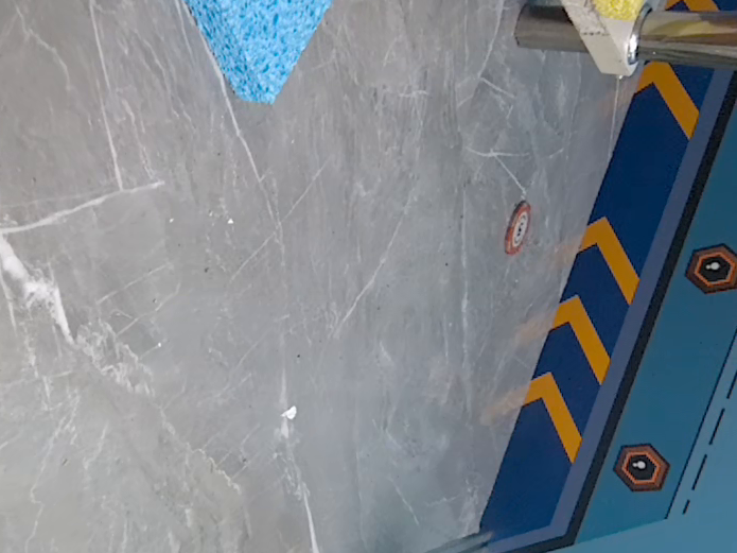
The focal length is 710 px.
the surface at 283,166 observed depth - 31.5 cm
the surface at 585,170 camera depth - 74.2 cm
viewer distance to the surface at 656,436 - 82.2 cm
